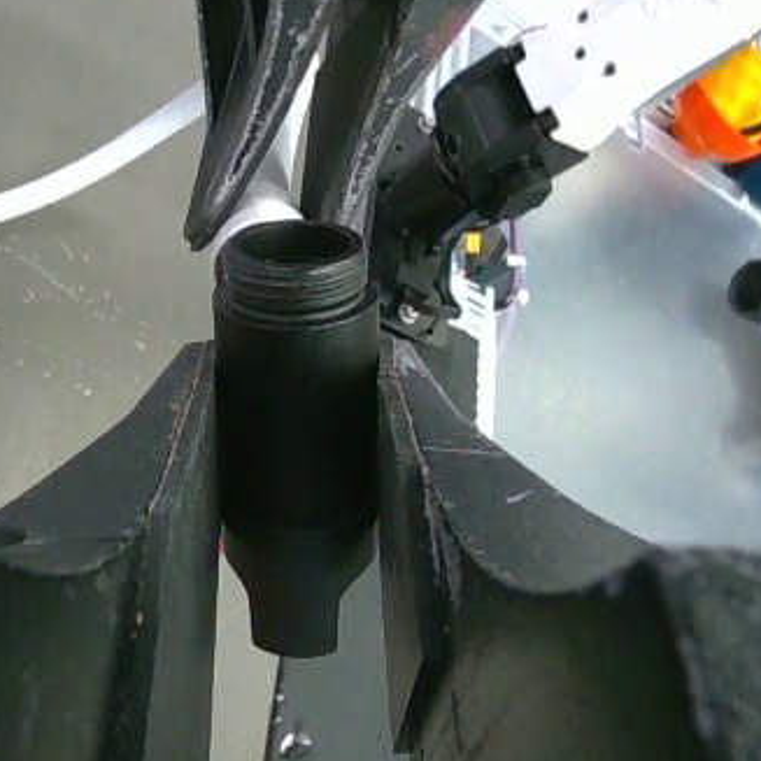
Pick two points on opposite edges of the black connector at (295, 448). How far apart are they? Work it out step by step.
True size ≈ 6.6 cm
Endpoints: (295, 219), (295, 657)
Size in the image = 657 - 219 = 438 px
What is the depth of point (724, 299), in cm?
85.8
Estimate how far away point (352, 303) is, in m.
0.123
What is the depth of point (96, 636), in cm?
5.3
